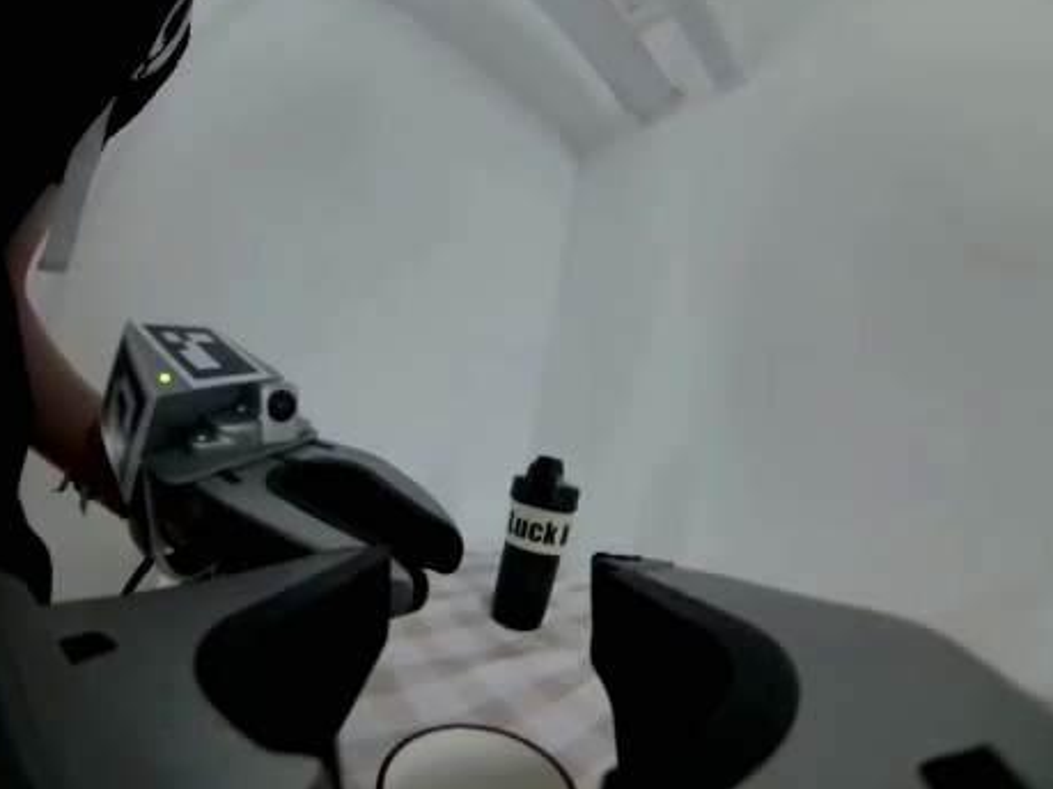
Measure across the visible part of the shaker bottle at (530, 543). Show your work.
Real span ≈ 7.4 cm
Edges: (505, 538), (566, 550)
Span in the image = √((566 - 505)² + (550 - 538)²) = 62 px
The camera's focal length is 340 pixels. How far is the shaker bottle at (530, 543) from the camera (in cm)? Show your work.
Depth = focal length × real span / span in the image = 340 × 7.4 / 62 = 40.6 cm
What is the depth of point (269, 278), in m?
0.496
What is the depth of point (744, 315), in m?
0.491
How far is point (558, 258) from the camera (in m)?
0.874
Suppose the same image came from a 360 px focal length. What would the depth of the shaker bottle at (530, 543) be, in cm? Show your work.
Depth = focal length × real span / span in the image = 360 × 7.4 / 62 = 43.0 cm
